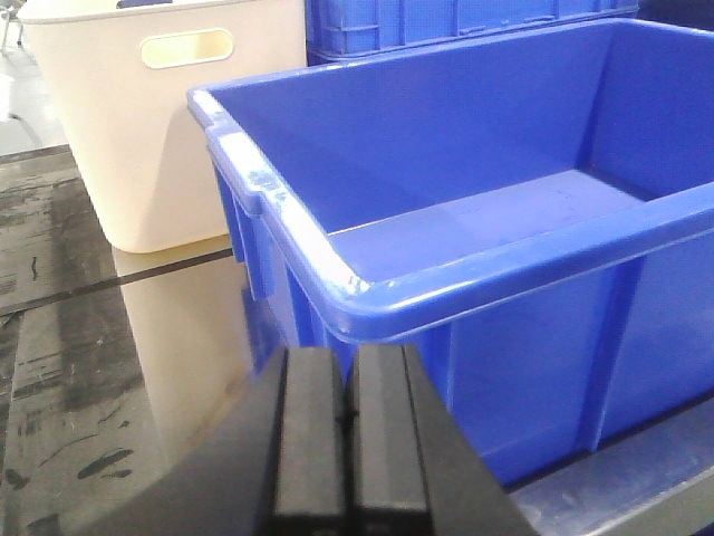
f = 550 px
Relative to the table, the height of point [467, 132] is 7.0 cm.
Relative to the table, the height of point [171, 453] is 0.0 cm.
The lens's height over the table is 28.9 cm.
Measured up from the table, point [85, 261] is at 0.0 cm.
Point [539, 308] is 12.6 cm above the table.
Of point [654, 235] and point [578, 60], point [578, 60] is lower.
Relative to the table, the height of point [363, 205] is 2.1 cm.
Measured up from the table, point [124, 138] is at 12.8 cm.
